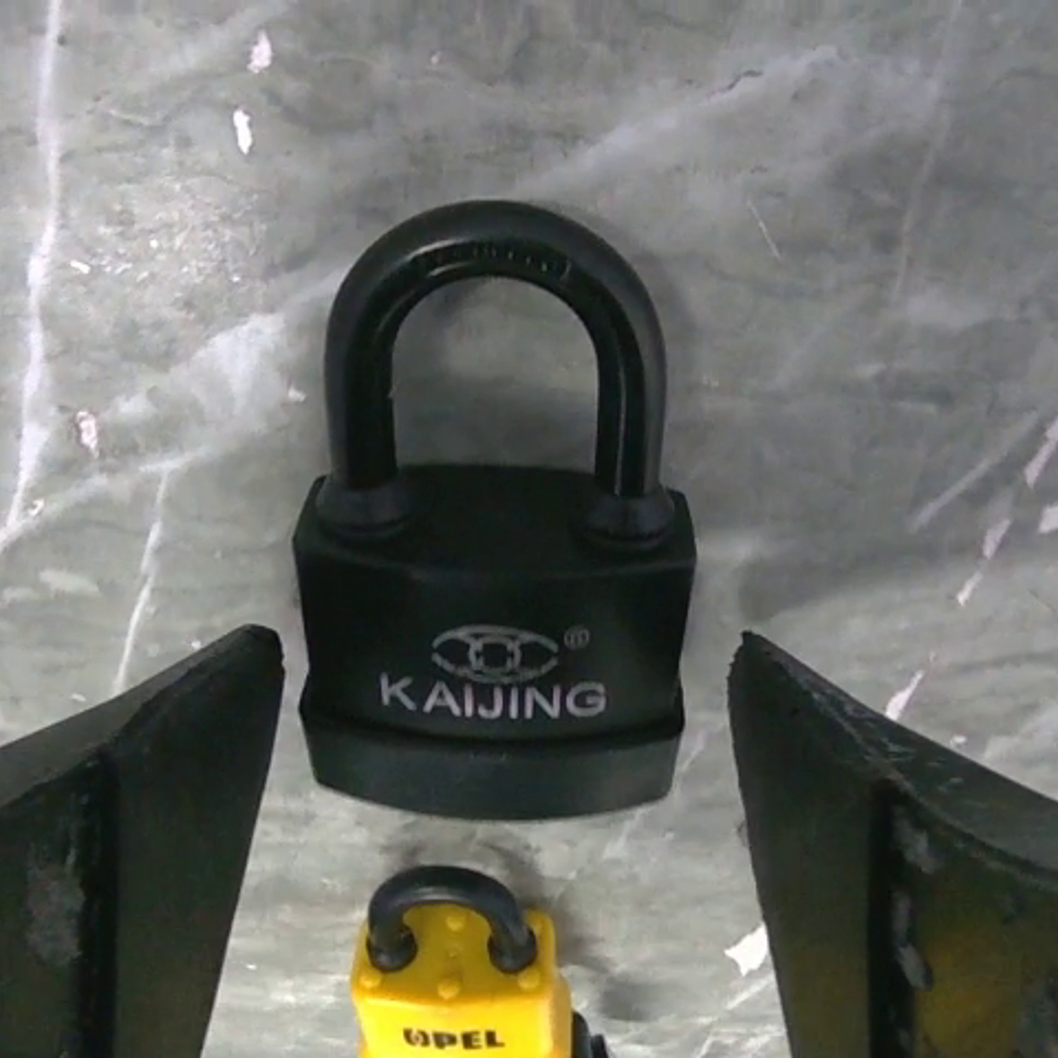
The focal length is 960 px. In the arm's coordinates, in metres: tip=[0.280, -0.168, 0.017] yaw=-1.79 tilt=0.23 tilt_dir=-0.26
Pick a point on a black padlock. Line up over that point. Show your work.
Black padlock: pixel (494, 578)
Where the gripper would land: (503, 646)
Offset right in the picture ~ 0.000 m
Offset up in the picture ~ 0.029 m
Picture right, in the arm's axes = (cos(yaw), sin(yaw)) = (cos(-1.79), sin(-1.79)) = (-0.217, -0.976)
Picture up, in the arm's axes = (-sin(yaw), cos(yaw)) = (0.976, -0.217)
Move = offset right * picture right + offset up * picture up = 0.000 * (-0.217, -0.976) + 0.029 * (0.976, -0.217) = (0.028, -0.006) m
Target = tip + move = (0.280, -0.168) + (0.028, -0.006) = (0.308, -0.174) m
Length of the move = sqrt(0.028**2 + (-0.006)**2) = 0.029 m
Lined up to begin with (within 0.02 m)? 0.029 >= 0.02, so no
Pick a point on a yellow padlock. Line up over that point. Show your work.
Yellow padlock: pixel (457, 986)
Where the gripper would land: (503, 646)
Offset right in the picture ~ -0.012 m
Offset up in the picture ~ -0.094 m
Picture right, in the arm's axes = (cos(yaw), sin(yaw)) = (cos(-1.79), sin(-1.79)) = (-0.217, -0.976)
Picture up, in the arm's axes = (-sin(yaw), cos(yaw)) = (0.976, -0.217)
Move = offset right * picture right + offset up * picture up = -0.012 * (-0.217, -0.976) + (-0.094) * (0.976, -0.217) = (-0.089, 0.032) m
Target = tip + move = (0.280, -0.168) + (-0.089, 0.032) = (0.191, -0.136) m
Length of the move = sqrt((-0.089)**2 + 0.032**2) = 0.095 m
Lined up to begin with (within 0.02 m)? 0.095 >= 0.02, so no
